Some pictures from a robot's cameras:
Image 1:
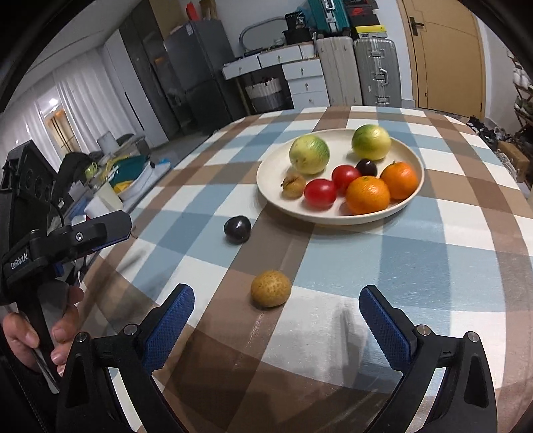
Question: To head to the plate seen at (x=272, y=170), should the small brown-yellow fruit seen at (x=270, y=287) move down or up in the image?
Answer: up

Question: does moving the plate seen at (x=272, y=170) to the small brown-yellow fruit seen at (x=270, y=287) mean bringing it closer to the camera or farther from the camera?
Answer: closer

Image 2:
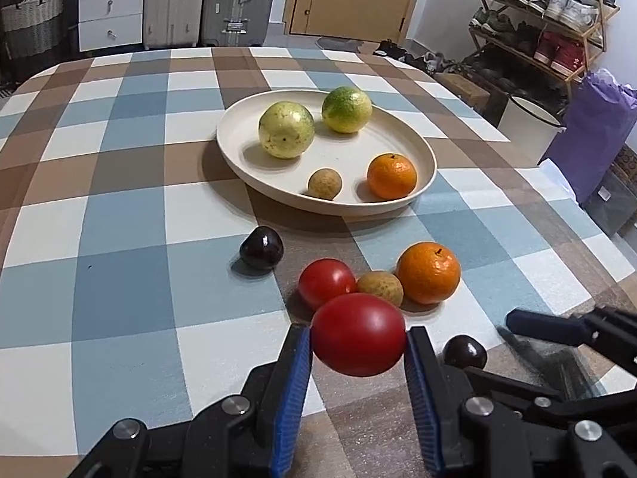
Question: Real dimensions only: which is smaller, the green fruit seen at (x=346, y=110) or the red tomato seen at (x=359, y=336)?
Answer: the red tomato

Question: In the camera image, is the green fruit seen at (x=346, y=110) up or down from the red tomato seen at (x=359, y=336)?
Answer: up

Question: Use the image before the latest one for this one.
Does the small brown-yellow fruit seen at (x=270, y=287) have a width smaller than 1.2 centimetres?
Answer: no

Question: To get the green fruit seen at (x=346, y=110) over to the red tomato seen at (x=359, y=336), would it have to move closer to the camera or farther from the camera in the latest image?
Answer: closer

